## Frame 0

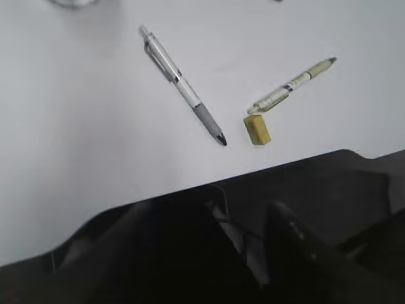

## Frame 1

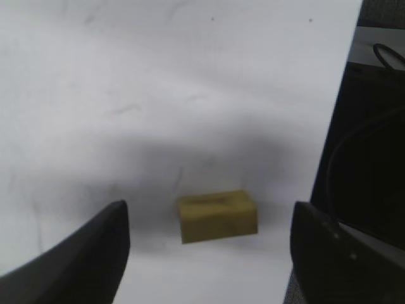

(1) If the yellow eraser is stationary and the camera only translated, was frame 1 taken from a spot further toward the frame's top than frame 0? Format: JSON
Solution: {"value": "yes"}
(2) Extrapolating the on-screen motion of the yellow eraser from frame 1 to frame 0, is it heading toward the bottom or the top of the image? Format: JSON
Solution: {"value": "the top"}
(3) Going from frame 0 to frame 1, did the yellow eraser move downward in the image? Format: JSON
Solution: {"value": "yes"}
